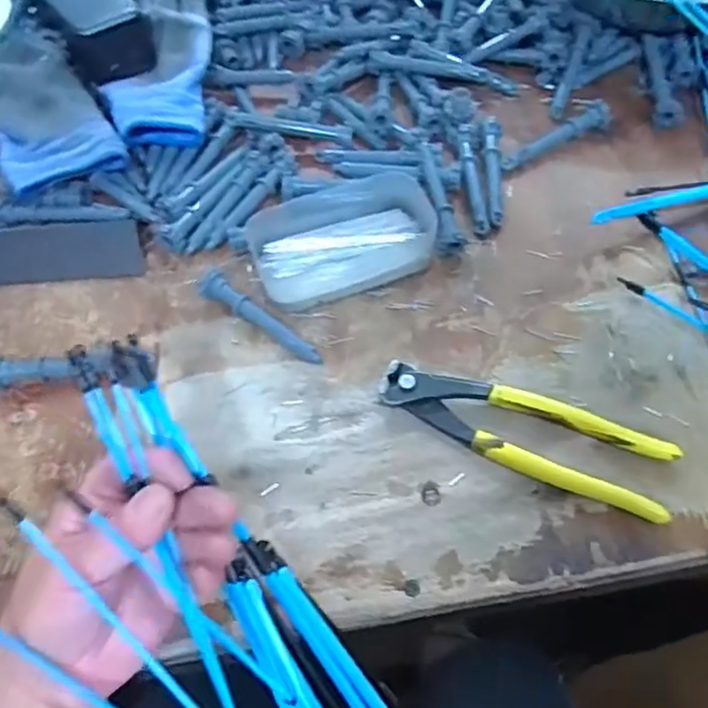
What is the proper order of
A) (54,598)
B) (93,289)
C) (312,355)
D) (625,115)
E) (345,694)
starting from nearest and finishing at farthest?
(54,598), (345,694), (312,355), (93,289), (625,115)

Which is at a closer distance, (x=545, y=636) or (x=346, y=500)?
(x=346, y=500)

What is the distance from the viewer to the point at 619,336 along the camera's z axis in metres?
0.41

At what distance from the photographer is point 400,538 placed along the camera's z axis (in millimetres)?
345

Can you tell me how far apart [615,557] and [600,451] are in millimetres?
57

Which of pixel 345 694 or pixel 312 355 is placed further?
pixel 312 355

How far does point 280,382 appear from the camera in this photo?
0.40m

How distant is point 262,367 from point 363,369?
0.206 ft

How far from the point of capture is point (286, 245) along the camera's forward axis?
447mm

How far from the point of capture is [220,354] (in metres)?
0.41

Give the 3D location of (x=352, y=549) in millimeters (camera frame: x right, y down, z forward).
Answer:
(-1, 102, 343)

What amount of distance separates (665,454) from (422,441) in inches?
5.20

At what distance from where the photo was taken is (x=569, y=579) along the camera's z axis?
333 mm

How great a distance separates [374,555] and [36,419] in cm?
21.5

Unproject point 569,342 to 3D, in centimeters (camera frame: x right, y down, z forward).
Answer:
(13.4, -0.7, 40.6)

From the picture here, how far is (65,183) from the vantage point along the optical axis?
464 mm

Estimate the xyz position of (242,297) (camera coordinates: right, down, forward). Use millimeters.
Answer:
(-71, -36, 417)

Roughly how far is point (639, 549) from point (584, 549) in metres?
0.03

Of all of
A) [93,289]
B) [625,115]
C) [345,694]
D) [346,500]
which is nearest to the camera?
[345,694]

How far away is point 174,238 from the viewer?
1.463ft

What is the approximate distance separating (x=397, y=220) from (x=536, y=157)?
126 millimetres

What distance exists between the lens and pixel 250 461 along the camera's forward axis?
1.218 feet
